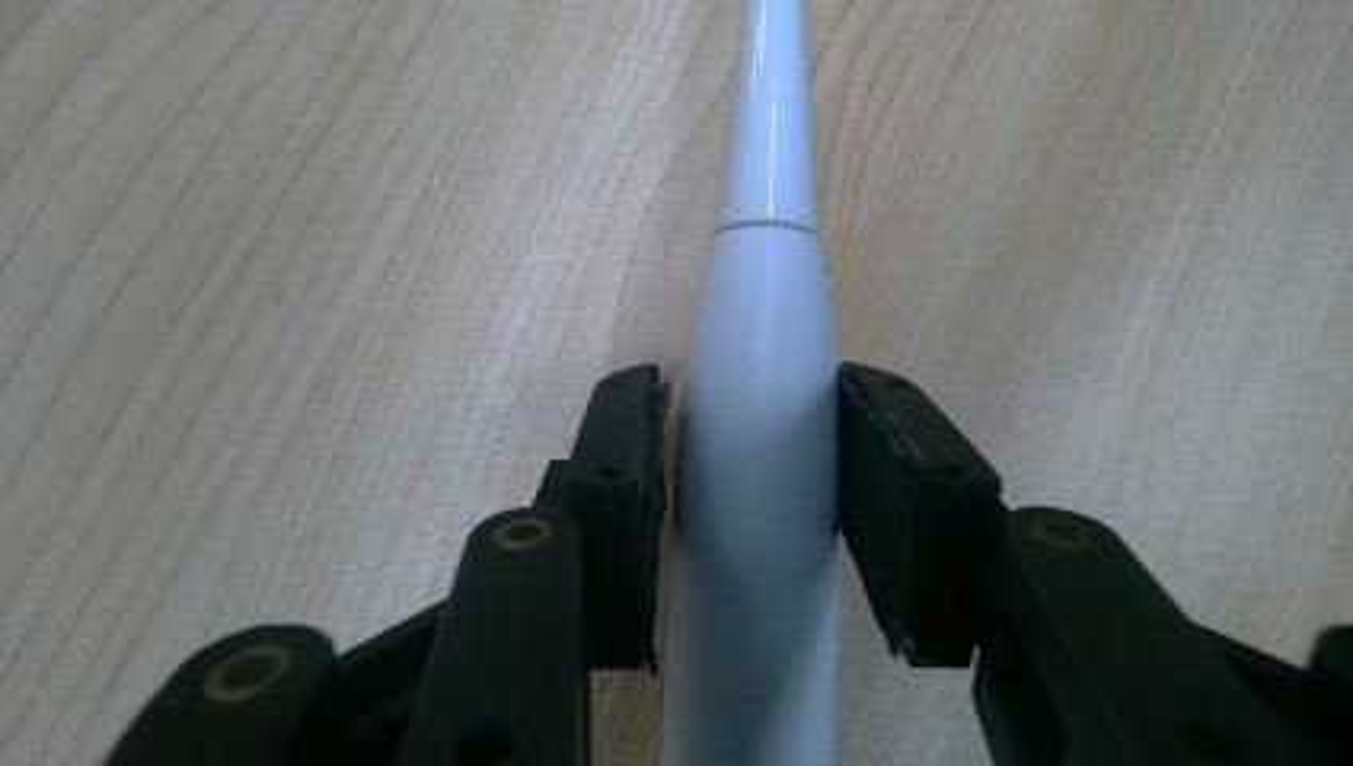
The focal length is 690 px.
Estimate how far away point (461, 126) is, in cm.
11.7
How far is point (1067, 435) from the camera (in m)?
0.119
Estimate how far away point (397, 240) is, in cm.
11.5
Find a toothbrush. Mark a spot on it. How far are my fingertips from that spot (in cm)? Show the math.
Where the fingertips would meet: pixel (739, 422), depth ≈ 11.2 cm
Toothbrush: pixel (754, 627), depth ≈ 8.5 cm
Forward = object depth - fingertip depth = 8.5 - 11.2 = -2.7 cm
Right of the fingertips ≈ -0.1 cm
Down from the fingertips ≈ 2.4 cm
Total distance = √(forward² + right² + down²) = √((-2.7)² + (-0.1)² + 2.4²) = 3.6 cm
